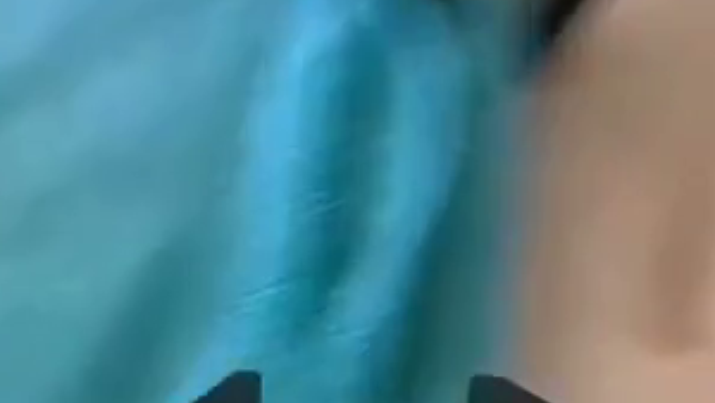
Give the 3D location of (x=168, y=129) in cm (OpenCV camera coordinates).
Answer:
(-4.5, -1.7, 18.3)

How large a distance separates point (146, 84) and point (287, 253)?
0.056m

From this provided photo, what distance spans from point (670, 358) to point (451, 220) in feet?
0.193

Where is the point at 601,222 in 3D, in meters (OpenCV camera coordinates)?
(0.058, 0.006, 0.189)

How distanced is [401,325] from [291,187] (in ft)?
0.130

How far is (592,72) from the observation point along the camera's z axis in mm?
208

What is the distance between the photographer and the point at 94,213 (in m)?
0.171

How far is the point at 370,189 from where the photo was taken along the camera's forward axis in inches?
7.18

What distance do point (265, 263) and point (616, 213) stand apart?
0.282ft

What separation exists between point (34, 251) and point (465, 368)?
9.9 centimetres

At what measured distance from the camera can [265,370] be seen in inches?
6.34

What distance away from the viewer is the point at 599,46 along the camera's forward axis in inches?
8.34

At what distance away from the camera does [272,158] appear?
180 millimetres

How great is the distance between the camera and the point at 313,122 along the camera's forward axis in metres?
0.182

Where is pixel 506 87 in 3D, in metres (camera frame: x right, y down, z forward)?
(0.037, -0.028, 0.202)

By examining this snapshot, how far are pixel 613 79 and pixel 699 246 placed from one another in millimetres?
48

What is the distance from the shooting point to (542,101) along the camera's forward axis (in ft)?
0.662

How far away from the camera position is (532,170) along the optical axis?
19.3cm
